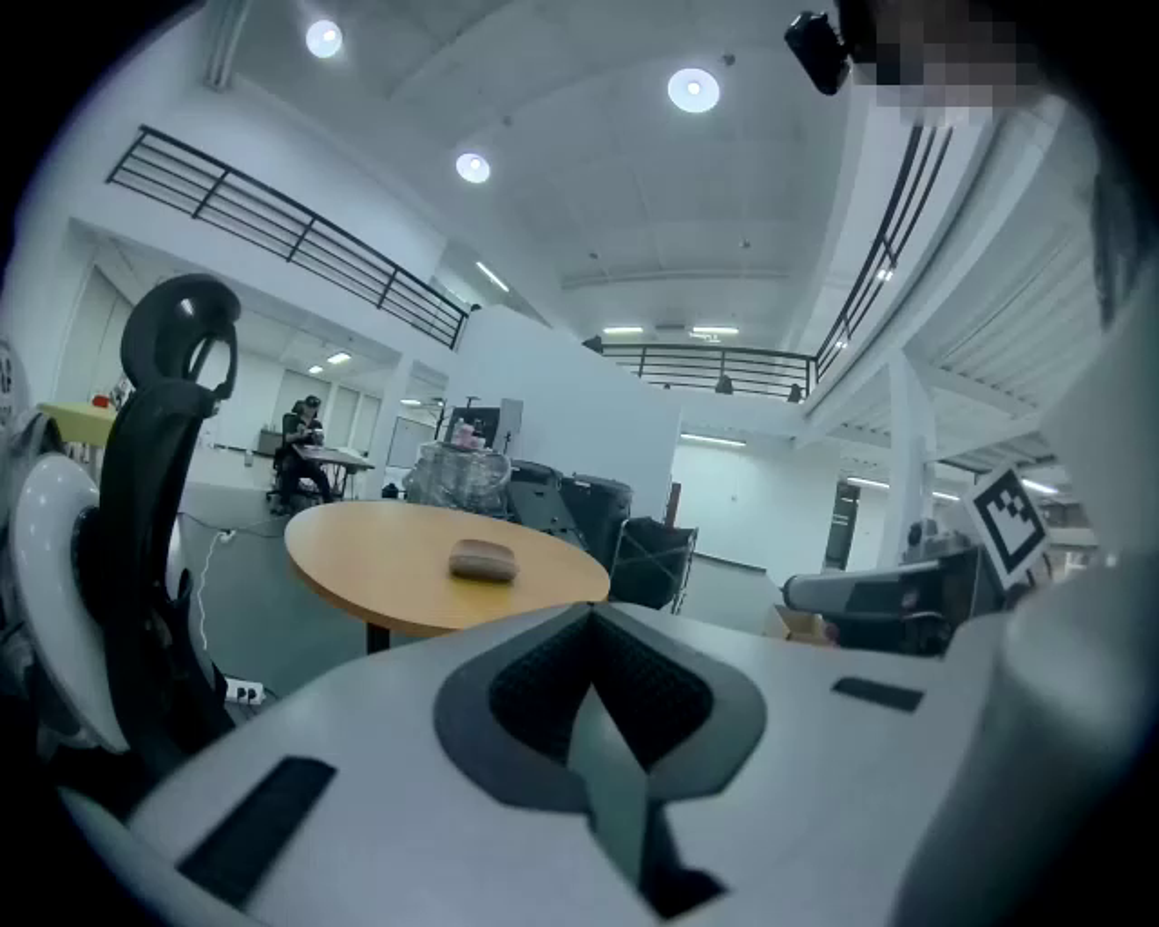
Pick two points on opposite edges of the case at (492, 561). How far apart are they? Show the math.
Real span ≈ 15.3 cm
Endpoints: (450, 557), (517, 564)
Span in pixels = √((517 - 450)² + (564 - 557)²) = 67 px
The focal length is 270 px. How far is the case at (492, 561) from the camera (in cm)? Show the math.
Distance from the camera = focal length × real span / span in pixels = 270 × 15.3 / 67 = 61.7 cm
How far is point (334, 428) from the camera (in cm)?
588.2
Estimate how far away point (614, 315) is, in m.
7.023
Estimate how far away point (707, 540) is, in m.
4.724
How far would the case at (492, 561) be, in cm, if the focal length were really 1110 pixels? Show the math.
Distance from the camera = focal length × real span / span in pixels = 1110 × 15.3 / 67 = 253.5 cm
